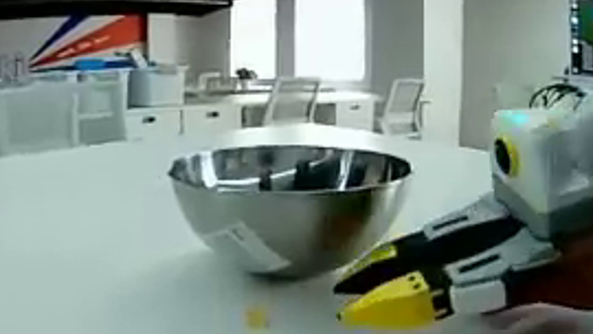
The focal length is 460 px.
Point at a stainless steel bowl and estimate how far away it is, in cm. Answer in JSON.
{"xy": [284, 212], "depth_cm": 30.0}
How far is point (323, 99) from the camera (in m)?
3.394
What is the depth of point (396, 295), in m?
0.266
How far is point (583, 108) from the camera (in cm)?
23.3
